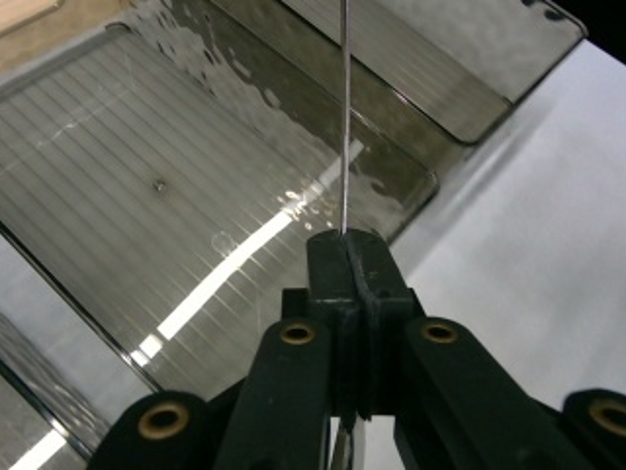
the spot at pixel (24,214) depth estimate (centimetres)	24.1
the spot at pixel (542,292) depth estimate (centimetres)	28.1
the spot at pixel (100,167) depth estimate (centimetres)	26.2
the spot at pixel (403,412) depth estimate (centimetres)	7.5
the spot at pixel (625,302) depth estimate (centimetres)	28.9
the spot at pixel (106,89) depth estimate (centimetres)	28.7
